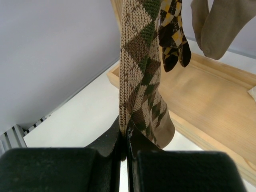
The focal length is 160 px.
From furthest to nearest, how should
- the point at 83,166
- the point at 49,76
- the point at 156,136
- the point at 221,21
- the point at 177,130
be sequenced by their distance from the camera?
1. the point at 49,76
2. the point at 177,130
3. the point at 221,21
4. the point at 156,136
5. the point at 83,166

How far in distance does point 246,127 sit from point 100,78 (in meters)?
0.490

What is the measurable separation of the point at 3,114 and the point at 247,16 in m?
0.716

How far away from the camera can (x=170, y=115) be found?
15.41 inches

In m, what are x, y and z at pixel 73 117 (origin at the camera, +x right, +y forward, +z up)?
(-0.187, 0.535, -0.067)

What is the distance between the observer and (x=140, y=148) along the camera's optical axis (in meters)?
0.077

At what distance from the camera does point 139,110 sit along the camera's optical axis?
0.130 meters

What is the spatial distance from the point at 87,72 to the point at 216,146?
21.41 inches

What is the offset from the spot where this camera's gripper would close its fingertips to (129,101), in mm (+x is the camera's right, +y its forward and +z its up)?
(5, -40, 17)

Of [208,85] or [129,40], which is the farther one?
[208,85]

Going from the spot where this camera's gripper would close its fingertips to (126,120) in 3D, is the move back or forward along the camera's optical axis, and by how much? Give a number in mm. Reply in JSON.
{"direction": "back", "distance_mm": 40}

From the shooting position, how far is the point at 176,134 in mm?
411

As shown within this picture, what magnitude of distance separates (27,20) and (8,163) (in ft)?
1.789

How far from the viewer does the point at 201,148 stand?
374 mm

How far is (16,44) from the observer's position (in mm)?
457

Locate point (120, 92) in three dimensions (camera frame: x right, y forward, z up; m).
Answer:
(-0.005, 0.104, 0.003)

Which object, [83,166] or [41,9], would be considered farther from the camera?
[41,9]

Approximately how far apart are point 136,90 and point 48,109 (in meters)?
0.616

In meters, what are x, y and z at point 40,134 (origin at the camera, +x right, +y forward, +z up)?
(-0.296, 0.523, -0.124)

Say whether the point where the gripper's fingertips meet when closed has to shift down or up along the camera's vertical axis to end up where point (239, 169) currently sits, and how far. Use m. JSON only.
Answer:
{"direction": "down", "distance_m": 0.123}

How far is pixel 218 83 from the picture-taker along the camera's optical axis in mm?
470

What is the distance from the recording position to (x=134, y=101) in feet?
0.384

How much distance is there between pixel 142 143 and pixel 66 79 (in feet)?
1.969

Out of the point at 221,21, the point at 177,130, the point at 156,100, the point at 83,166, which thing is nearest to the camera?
the point at 83,166

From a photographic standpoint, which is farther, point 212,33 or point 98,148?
point 212,33

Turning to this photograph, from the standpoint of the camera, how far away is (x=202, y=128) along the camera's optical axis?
1.314ft

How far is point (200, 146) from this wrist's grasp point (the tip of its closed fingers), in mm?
302
